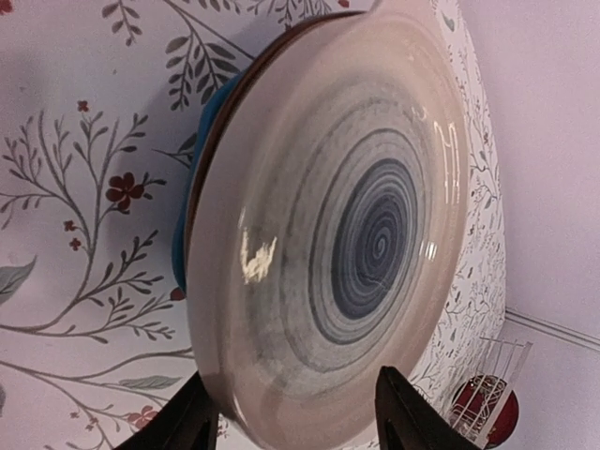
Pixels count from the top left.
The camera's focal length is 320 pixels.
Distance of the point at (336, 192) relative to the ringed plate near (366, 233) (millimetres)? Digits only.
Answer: 27
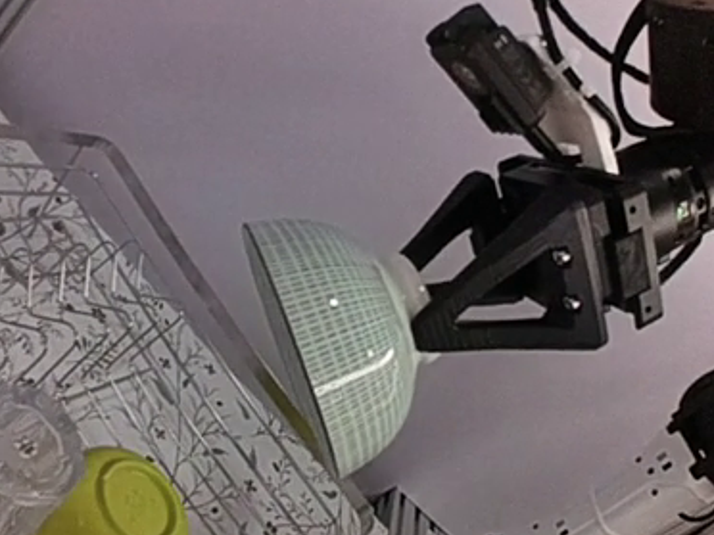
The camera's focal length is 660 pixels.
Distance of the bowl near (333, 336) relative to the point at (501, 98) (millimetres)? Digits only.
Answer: 117
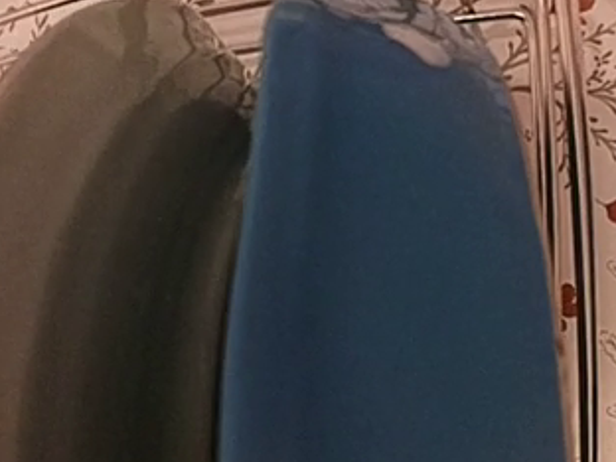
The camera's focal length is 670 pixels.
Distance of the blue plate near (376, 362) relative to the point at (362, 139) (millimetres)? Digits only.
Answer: 24
